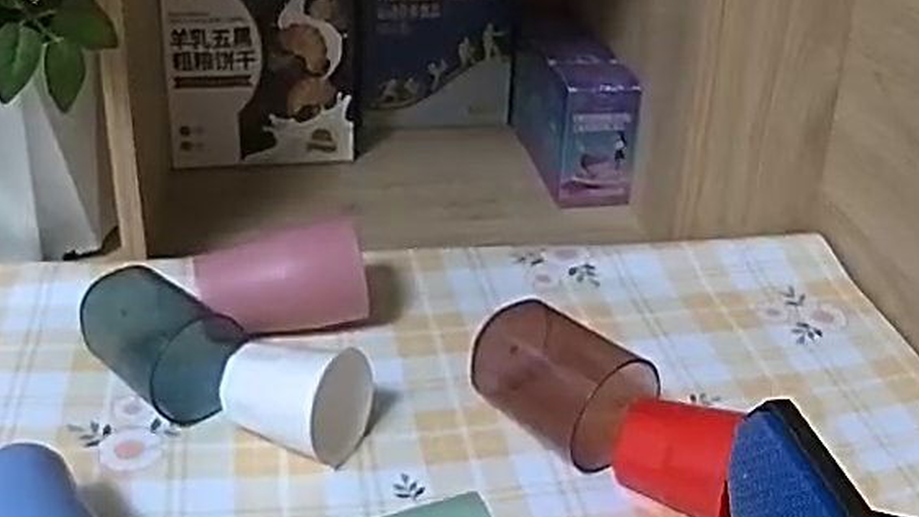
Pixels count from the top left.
Reading the image line by line, starting at the top like a page of text, which of the pink cup seen at 288,275 or the red cup seen at 672,460 comes earlier? Answer: the pink cup
If the pink cup seen at 288,275 were turned to face the red cup seen at 672,460, would it be facing to the right or left in the photo? Answer: right
If you crop this photo a little at a time from the bottom edge, which of the white cup seen at 304,398 or the pink cup seen at 288,275 gets cut off first? Answer: the white cup
Would turning the camera right swing it away from or toward the pink cup seen at 288,275? Answer: away from
Which side of the red cup seen at 672,460, right or left in the image, would need padding to protect it from a sideways knock against the white cup seen at 304,398? Answer: left
